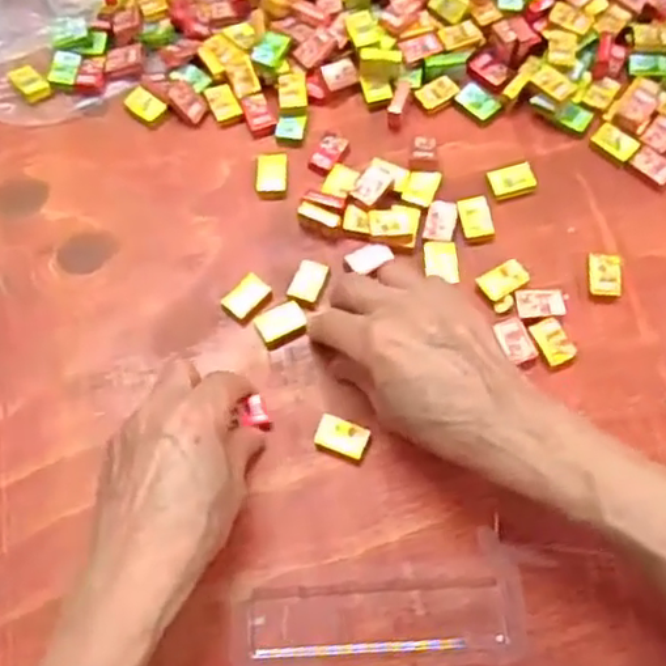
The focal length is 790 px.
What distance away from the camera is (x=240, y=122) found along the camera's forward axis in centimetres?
49.7

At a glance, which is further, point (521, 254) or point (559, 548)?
point (521, 254)

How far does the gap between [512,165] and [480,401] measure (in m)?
0.186

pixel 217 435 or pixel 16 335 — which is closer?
pixel 217 435

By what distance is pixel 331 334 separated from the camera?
0.396m

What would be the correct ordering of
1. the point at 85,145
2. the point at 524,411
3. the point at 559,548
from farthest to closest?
1. the point at 85,145
2. the point at 559,548
3. the point at 524,411

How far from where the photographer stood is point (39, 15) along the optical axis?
528 mm

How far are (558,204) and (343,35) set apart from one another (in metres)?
0.175

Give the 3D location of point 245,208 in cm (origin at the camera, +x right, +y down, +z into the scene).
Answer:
(-5.3, -7.5, 47.7)

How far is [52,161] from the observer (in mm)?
491

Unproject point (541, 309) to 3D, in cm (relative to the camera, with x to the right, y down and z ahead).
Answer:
(11.5, -1.3, 43.8)

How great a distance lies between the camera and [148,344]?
0.448m

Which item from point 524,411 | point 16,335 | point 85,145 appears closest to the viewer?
point 524,411

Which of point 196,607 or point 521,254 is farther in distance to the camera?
point 521,254

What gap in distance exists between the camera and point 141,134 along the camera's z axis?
0.496 meters

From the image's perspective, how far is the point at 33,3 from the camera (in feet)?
1.751

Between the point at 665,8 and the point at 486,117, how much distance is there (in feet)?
0.448

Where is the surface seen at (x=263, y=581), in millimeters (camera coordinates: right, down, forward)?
(-34, 122, 389)

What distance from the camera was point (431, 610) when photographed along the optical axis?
0.388 meters

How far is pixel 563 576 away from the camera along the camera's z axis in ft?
1.283

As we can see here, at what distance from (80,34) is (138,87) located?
0.176 feet

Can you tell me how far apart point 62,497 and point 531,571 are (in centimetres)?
24.1

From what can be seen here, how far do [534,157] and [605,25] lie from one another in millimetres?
101
